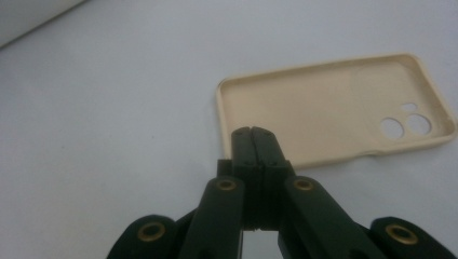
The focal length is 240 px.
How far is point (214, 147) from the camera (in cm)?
17.8
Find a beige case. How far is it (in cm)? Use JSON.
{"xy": [344, 110], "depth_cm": 18.4}
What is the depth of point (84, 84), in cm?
20.6
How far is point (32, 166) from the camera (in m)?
0.178
